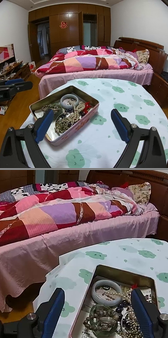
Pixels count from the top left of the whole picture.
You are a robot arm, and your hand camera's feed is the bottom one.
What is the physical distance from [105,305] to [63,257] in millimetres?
240

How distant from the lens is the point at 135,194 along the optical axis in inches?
63.38

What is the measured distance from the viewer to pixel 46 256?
83.2 centimetres

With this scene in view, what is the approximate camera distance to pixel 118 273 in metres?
0.313

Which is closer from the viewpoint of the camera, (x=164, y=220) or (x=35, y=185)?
(x=164, y=220)

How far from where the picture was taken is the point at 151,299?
26.8 cm

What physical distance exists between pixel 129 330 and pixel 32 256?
0.705 meters

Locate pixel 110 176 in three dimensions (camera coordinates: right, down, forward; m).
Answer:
(0.473, -1.470, 2.155)

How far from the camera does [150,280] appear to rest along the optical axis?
0.289m

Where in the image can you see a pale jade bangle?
(112, 302)

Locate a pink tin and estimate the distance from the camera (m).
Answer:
(138, 277), 0.297 m

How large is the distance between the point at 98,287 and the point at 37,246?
1.896 ft

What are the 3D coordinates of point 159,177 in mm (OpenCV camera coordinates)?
(1087, -1158, 1490)

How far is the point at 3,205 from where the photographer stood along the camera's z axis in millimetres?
1102

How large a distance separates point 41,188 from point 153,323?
209.6cm

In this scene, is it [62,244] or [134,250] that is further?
[62,244]

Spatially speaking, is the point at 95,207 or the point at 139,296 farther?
the point at 95,207

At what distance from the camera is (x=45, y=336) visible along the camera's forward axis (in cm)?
6.6

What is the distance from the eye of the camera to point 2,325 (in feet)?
0.219

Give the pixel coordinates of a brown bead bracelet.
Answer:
(102, 320)
